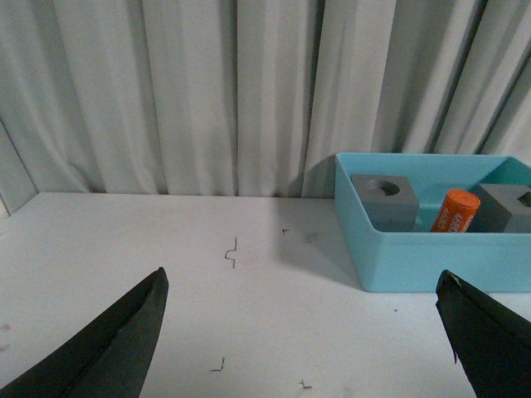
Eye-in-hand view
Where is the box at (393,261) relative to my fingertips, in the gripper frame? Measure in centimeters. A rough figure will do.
Right: 15 cm, down: 19 cm and forward: 23 cm.
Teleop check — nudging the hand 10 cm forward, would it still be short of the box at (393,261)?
Yes.
